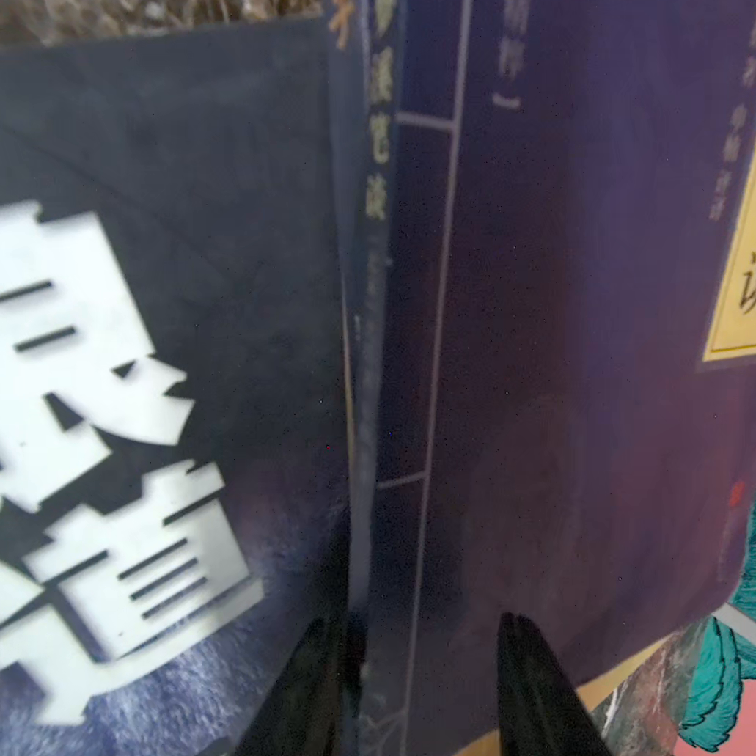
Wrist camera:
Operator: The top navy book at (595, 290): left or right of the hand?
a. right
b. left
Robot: a
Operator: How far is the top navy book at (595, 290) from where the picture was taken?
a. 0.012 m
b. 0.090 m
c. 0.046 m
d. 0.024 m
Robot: b
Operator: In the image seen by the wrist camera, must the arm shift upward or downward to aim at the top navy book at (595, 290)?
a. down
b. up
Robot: b
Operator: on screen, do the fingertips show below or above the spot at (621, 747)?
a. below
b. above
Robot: b
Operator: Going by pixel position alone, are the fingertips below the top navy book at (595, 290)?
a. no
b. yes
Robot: b
